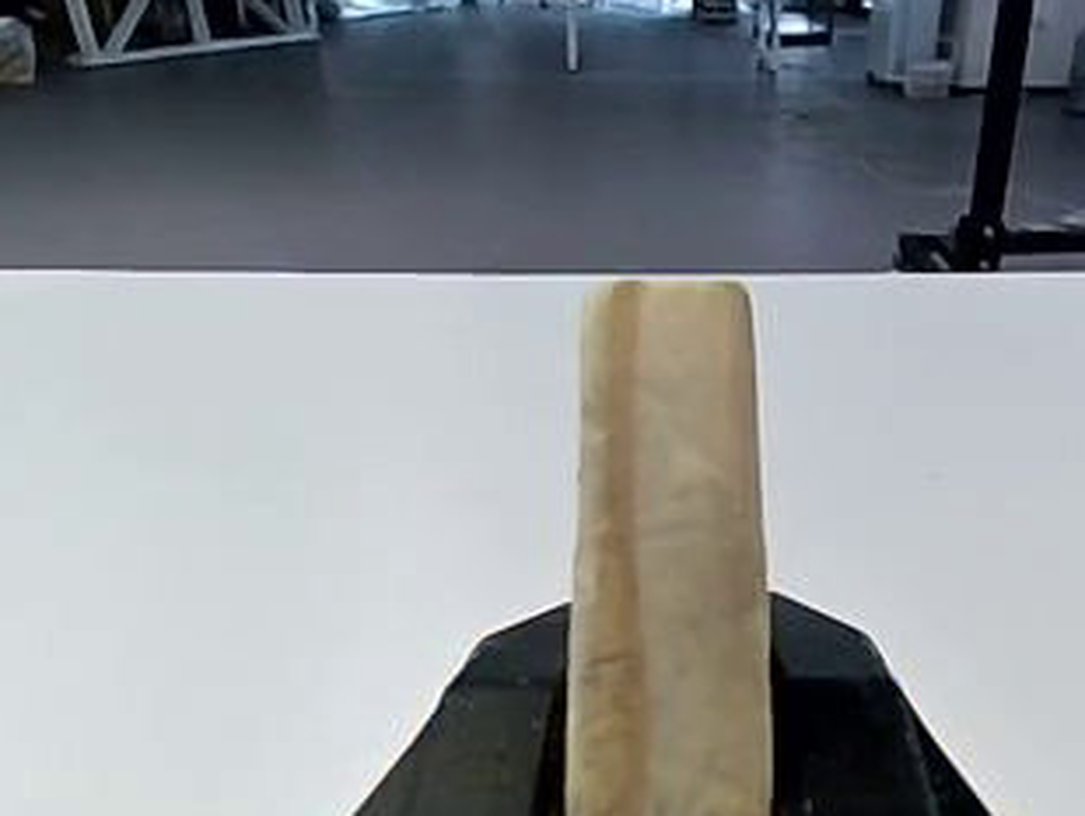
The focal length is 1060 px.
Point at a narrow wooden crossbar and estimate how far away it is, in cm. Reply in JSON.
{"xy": [666, 467], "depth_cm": 7.1}
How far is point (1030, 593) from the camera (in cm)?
25.6
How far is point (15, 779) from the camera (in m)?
0.197
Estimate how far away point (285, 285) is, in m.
0.436
